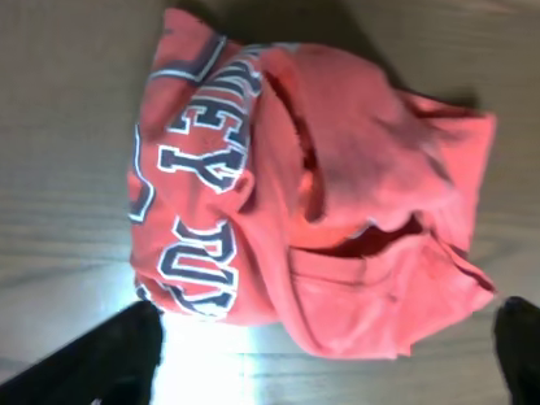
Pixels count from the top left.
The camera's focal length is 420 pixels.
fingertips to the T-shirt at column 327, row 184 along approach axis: 0.11 metres
